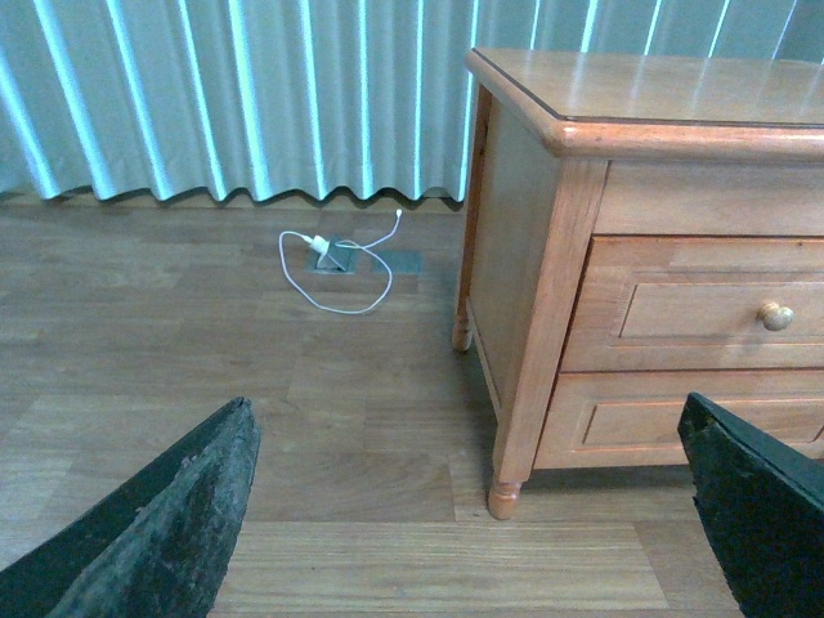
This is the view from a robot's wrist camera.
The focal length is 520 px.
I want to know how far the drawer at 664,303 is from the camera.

Approx. 45.9 centimetres.

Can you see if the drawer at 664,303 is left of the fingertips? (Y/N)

N.

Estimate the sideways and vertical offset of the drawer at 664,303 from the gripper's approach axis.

Right 21.9 centimetres, then down 15.0 centimetres.

